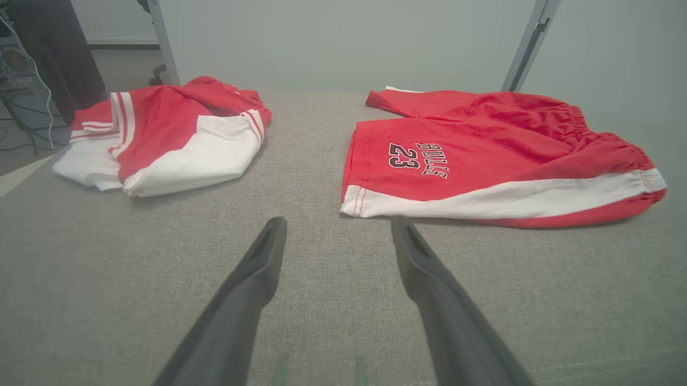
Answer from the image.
the point at (396, 103)-the point at (475, 257) closer to camera: The point at (475, 257).
depth at the point at (277, 343): 16 centimeters.
estimated depth of the point at (579, 324): 18 centimeters.
